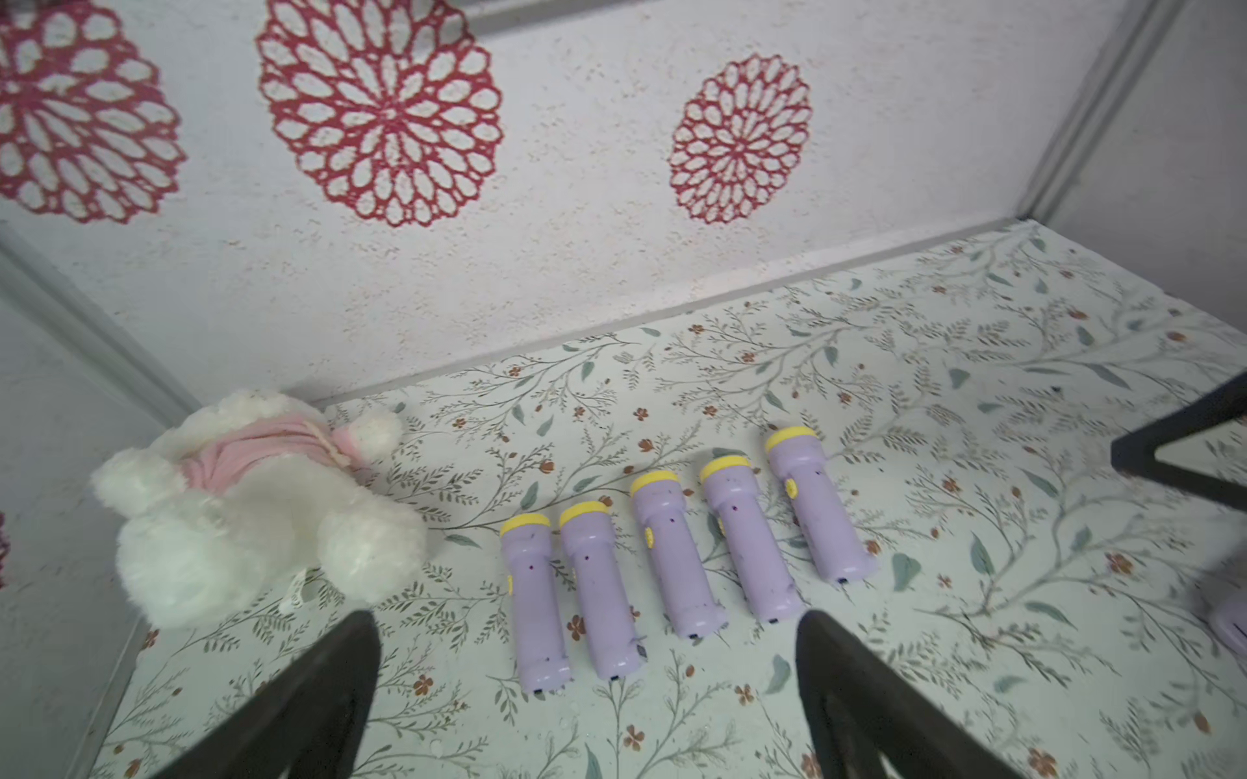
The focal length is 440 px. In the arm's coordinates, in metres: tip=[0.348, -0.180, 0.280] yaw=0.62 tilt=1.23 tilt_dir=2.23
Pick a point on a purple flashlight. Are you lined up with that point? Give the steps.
Purple flashlight: at (695, 615)
Going straight down, the gripper lands at: (645, 763)
Error right in the picture: about 0.043 m
Error up in the picture: about 0.075 m
Picture right, in the arm's axes = (cos(yaw), sin(yaw)) = (cos(0.62), sin(0.62)) = (0.814, 0.581)
Picture up, in the arm's axes = (-sin(yaw), cos(yaw)) = (-0.581, 0.814)
Move = error right * picture right + error up * picture up = 0.043 * (0.814, 0.581) + 0.075 * (-0.581, 0.814) = (-0.009, 0.086) m
Goal = tip + move = (0.348, -0.180) + (-0.009, 0.086) = (0.339, -0.094) m
Length of the move = sqrt((-0.009)^2 + 0.086^2) = 0.086 m
Lined up (within 0.02 m)? 0.086 >= 0.02, so no
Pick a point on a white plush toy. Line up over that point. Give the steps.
White plush toy: at (279, 526)
Going straight down, the gripper lands at: (645, 763)
Error right in the picture: about -0.248 m
Error up in the picture: about 0.119 m
Picture right, in the arm's axes = (cos(yaw), sin(yaw)) = (cos(0.62), sin(0.62)) = (0.814, 0.581)
Picture up, in the arm's axes = (-sin(yaw), cos(yaw)) = (-0.581, 0.814)
Move = error right * picture right + error up * picture up = -0.248 * (0.814, 0.581) + 0.119 * (-0.581, 0.814) = (-0.271, -0.047) m
Goal = tip + move = (0.348, -0.180) + (-0.271, -0.047) = (0.077, -0.227) m
Length of the move = sqrt((-0.271)^2 + (-0.047)^2) = 0.275 m
Already lined up (within 0.02 m)? 0.275 >= 0.02, so no
